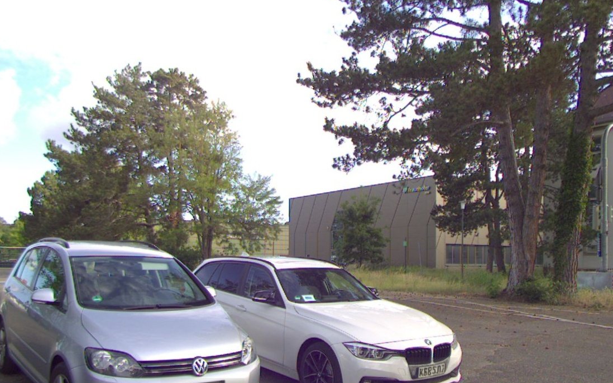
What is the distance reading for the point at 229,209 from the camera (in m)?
43.1

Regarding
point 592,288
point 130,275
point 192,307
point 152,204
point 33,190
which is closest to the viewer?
point 192,307

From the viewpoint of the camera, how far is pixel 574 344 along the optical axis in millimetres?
9417

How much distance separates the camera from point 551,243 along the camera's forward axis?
18.8 m

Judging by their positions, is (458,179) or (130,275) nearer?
(130,275)

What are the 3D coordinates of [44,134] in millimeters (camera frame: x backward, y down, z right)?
(-45299, -4490, -21779)

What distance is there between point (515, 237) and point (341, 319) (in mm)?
14678

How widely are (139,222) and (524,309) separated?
47.3m

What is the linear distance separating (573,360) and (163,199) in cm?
3961

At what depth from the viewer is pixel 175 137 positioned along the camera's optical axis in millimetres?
50770

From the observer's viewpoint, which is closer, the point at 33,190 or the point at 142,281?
the point at 142,281

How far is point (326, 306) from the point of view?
19.8 feet

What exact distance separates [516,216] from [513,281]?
2.22 metres

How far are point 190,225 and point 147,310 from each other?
123ft

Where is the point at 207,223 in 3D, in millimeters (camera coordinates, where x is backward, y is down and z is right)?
(-47305, 2621, -8604)

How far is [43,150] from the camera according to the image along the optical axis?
46.4m

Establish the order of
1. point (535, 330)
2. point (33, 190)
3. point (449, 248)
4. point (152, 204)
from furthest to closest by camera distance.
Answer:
point (449, 248) > point (33, 190) > point (152, 204) > point (535, 330)

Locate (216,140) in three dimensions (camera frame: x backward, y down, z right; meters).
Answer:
(-45.83, -4.02, -7.49)

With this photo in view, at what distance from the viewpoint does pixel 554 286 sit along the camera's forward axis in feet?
60.4

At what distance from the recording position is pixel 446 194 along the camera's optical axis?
161 ft

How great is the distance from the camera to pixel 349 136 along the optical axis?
660 inches

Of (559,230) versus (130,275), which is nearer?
(130,275)

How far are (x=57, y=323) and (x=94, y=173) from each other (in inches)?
1777
